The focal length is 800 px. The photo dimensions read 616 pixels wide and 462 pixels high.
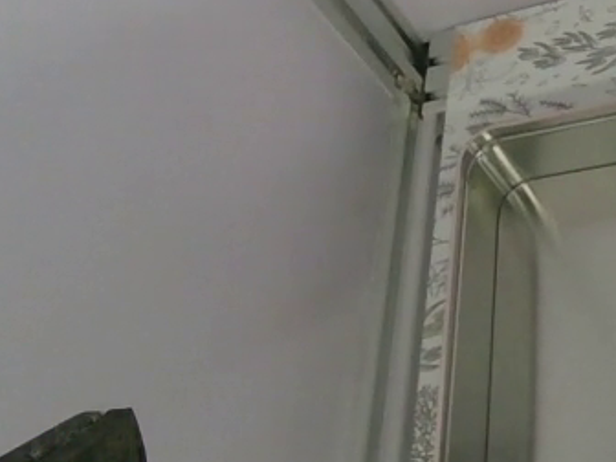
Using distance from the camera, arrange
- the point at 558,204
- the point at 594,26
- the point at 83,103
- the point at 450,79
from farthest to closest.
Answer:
the point at 450,79 → the point at 594,26 → the point at 558,204 → the point at 83,103

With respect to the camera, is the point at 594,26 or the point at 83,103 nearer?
the point at 83,103

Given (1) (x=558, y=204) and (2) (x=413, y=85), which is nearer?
(1) (x=558, y=204)

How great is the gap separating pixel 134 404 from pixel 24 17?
155 mm

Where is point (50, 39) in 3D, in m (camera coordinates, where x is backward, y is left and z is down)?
(-0.334, 0.097, -0.075)

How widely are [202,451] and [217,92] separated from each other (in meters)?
0.167

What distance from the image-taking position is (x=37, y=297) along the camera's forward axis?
0.317 meters

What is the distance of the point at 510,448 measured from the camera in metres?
0.365

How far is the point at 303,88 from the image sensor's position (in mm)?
463

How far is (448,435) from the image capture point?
1.093 feet

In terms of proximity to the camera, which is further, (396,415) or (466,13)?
(466,13)

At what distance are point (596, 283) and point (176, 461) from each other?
20.5 centimetres

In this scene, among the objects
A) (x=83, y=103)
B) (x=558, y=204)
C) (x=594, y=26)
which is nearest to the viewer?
(x=83, y=103)

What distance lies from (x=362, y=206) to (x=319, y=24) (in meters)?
0.113

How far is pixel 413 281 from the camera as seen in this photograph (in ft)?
1.512

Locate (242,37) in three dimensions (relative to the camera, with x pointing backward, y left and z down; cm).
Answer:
(-42.7, 3.2, -10.2)

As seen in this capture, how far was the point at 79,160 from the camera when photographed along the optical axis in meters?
0.338

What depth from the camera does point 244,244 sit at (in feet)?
1.339

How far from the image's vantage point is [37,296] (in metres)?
0.317

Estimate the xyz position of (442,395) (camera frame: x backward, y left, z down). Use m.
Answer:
(-0.331, -0.056, 0.068)

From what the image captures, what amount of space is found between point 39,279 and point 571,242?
0.792ft

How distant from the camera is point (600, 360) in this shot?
359mm

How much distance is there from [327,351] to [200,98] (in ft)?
0.492
